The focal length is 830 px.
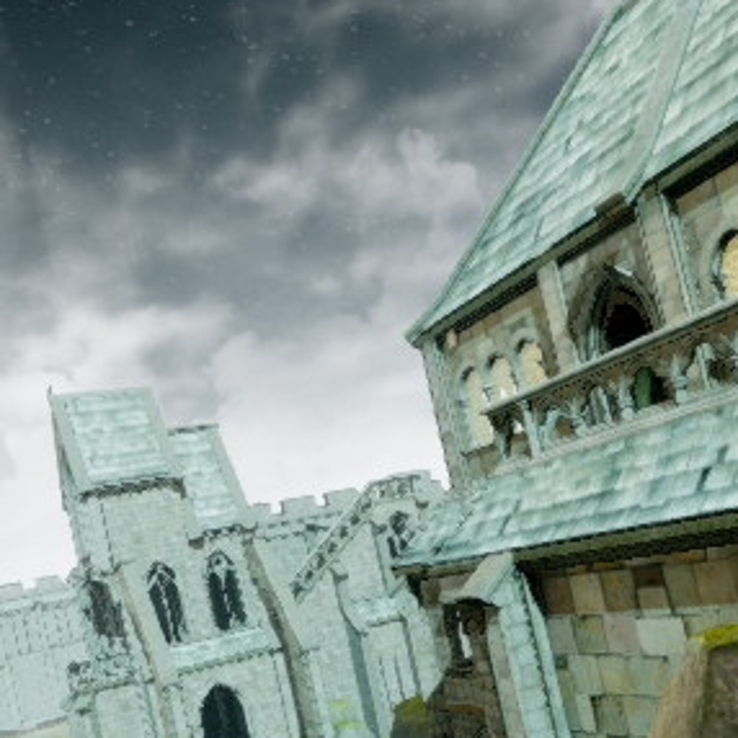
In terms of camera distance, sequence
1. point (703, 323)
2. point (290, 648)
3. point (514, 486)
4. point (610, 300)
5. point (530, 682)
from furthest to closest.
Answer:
1. point (290, 648)
2. point (610, 300)
3. point (514, 486)
4. point (530, 682)
5. point (703, 323)

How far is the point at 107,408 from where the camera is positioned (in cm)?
4315

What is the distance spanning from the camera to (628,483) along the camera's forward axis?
12040 mm

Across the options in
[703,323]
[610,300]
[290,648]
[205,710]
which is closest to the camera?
[703,323]

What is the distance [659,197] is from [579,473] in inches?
198

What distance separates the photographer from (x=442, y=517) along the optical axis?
20199 millimetres

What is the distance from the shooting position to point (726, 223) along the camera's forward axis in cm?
1436

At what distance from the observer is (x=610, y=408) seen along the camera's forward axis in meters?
16.5

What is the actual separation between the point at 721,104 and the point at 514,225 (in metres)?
5.91

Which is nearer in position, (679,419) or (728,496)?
(728,496)

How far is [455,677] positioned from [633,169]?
11466 millimetres

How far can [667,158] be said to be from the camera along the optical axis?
15.2 m

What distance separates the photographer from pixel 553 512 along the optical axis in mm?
13130

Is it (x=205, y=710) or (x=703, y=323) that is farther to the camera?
(x=205, y=710)

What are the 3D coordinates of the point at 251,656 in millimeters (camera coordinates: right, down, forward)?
(-6068, 14906, 40163)

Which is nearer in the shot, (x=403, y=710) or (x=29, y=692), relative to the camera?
(x=403, y=710)

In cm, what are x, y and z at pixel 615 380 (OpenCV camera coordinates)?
(369, 33, 1324)

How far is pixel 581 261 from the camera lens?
55.2ft

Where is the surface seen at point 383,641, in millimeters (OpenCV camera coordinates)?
(774, 15406, 44505)

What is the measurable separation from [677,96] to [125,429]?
108 feet

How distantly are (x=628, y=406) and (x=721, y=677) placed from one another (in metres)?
5.82

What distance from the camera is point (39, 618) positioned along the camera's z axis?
225 feet

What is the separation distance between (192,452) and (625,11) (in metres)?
30.9
